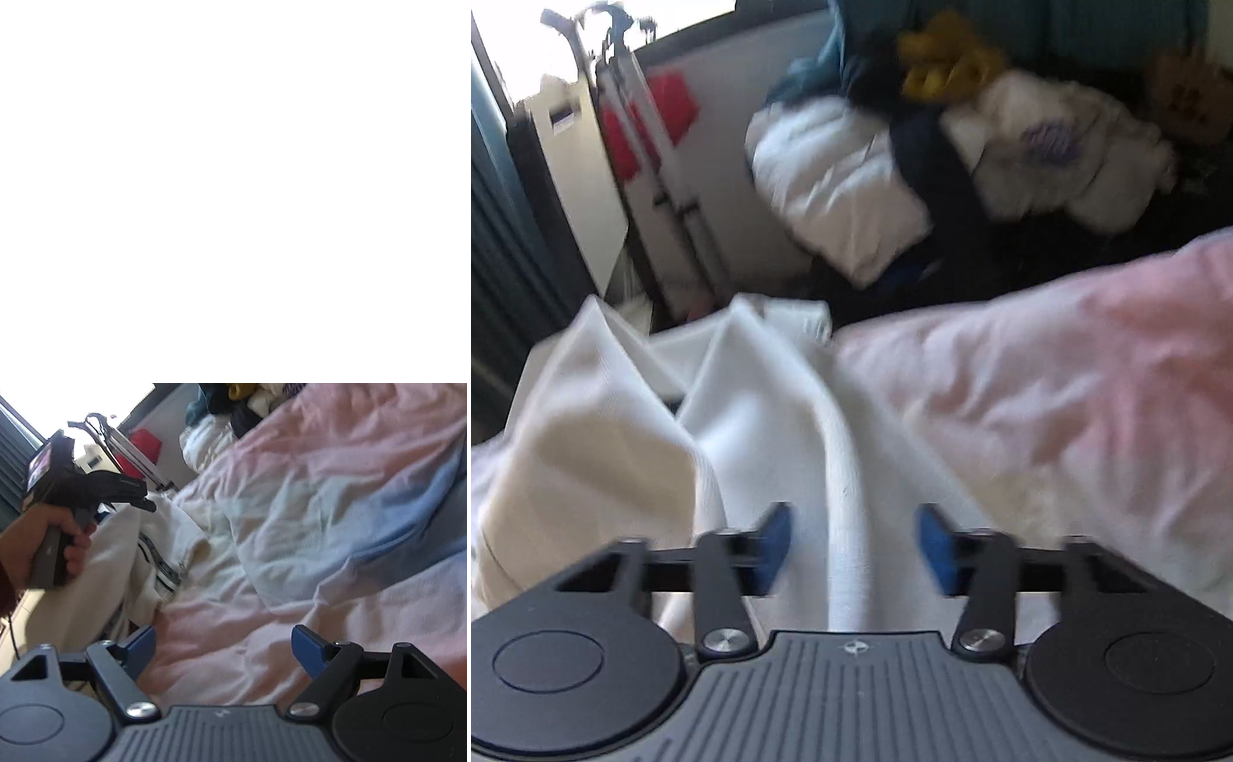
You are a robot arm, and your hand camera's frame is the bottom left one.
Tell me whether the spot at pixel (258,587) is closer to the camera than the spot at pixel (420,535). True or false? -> False.
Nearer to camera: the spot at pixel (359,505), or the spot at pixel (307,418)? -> The spot at pixel (359,505).
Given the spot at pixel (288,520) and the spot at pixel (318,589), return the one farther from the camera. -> The spot at pixel (288,520).
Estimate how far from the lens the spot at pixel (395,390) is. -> 30.8 centimetres.
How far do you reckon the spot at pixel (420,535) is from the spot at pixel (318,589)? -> 10.2 centimetres.
